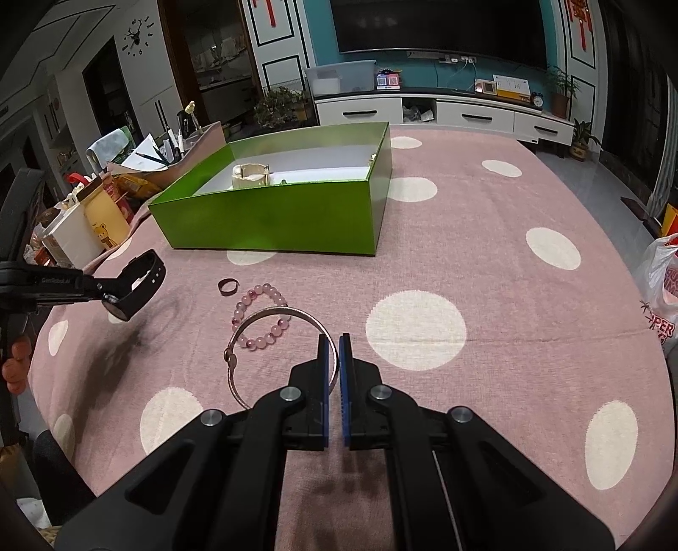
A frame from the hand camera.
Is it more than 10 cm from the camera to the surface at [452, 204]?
Yep.
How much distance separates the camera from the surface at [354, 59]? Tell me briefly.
The depth is 148.9 cm.
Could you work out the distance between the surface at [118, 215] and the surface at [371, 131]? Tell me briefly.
About 47.5 cm.
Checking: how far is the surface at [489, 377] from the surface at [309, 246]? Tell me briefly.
Estimated: 18.8 cm.
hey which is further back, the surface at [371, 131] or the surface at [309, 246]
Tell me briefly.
It's the surface at [371, 131].
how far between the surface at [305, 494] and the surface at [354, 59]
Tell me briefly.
approx 225.8 cm
